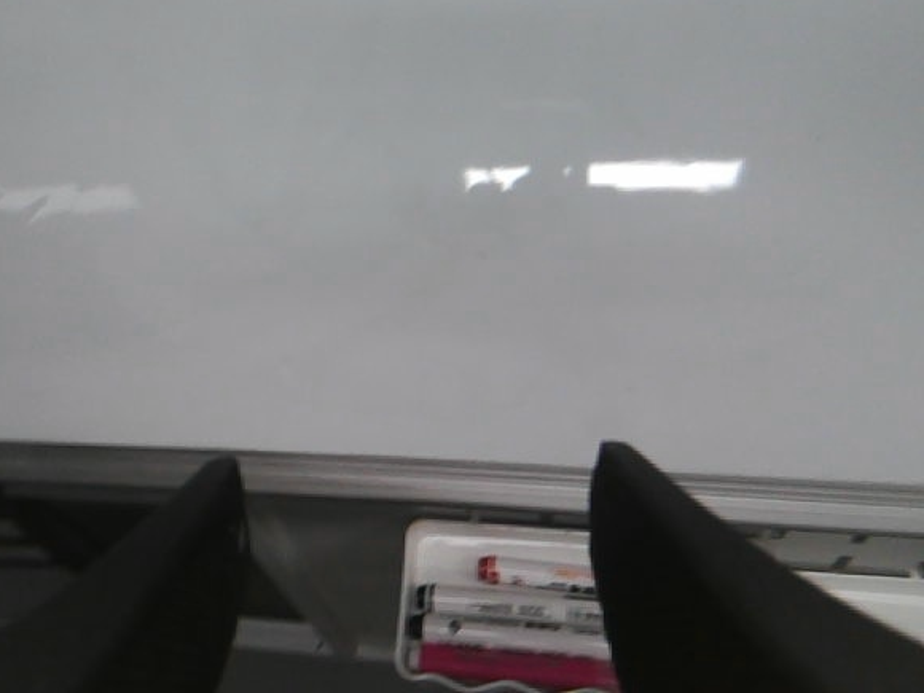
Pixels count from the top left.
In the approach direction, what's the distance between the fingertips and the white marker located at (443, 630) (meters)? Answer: 0.231 m along the approach axis.
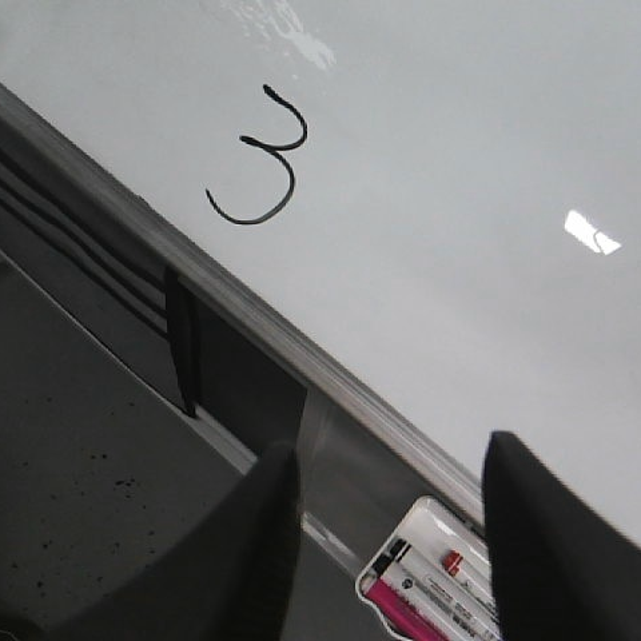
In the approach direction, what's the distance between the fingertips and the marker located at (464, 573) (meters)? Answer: 0.265 m along the approach axis.
